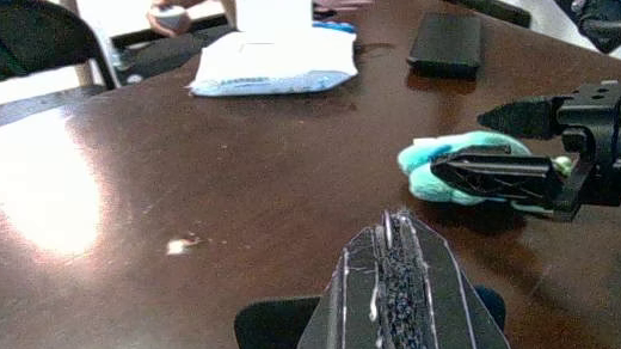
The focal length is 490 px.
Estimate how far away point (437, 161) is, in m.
0.300
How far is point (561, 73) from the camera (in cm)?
50.6
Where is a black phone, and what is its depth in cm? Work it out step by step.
Position in the image: (447, 43)
Opposite edges: (414, 41), (480, 48)
Size in the image = √((480 − 414)² + (48 − 41)²) = 66 px
True size ≈ 7.3 cm
Depth = focal length × true size ÷ size in the image = 490 × 7.3 ÷ 66 = 54.2 cm
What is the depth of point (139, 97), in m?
0.498
